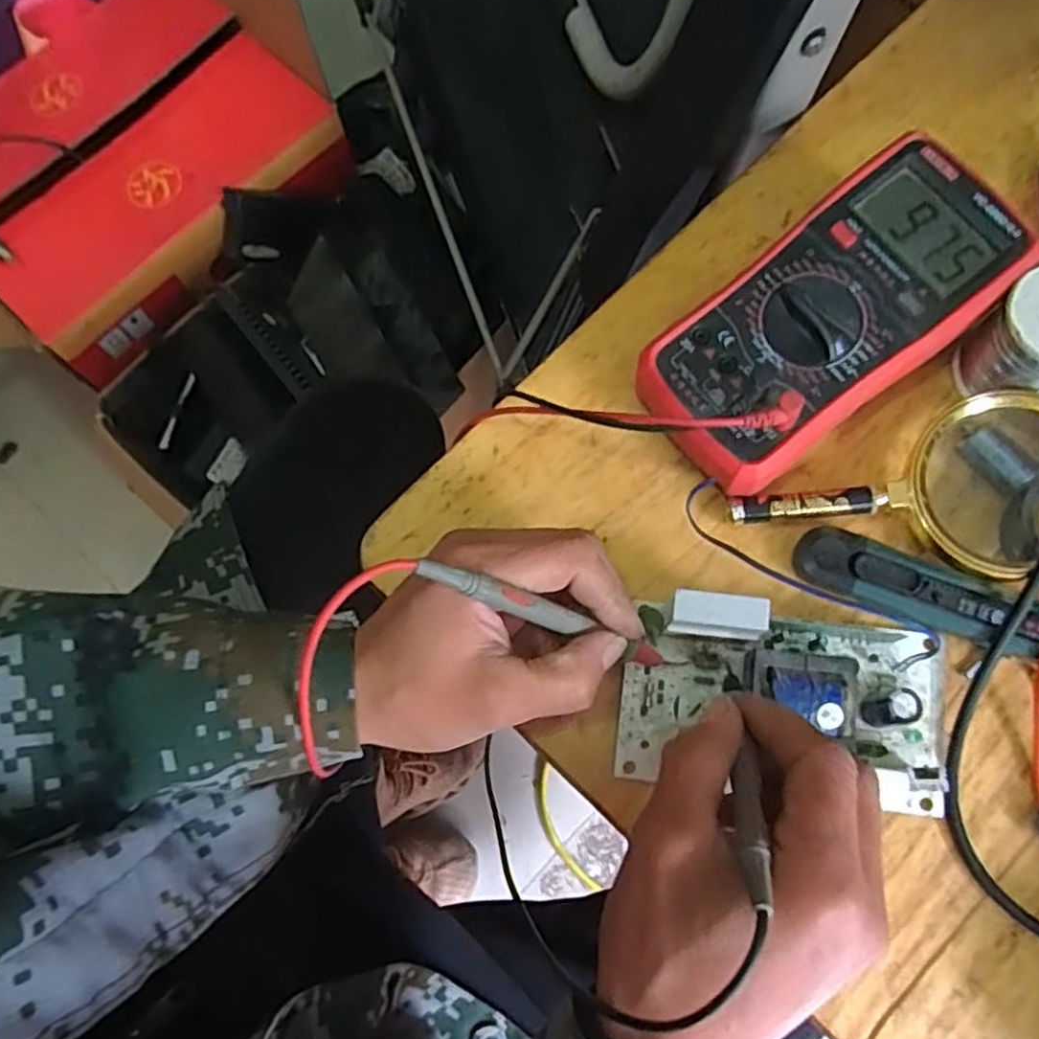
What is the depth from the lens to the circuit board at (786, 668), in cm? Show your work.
Opposite edges: (621, 684), (944, 725)
Real size parallel to the image plane ≈ 14.6 cm
Size in pixels = √((944 − 621)² + (725 − 684)²) = 326 px
Focal length ≈ 730 px
Depth = focal length × real size / size in pixels = 730 × 14.6 / 326 = 32.7 cm
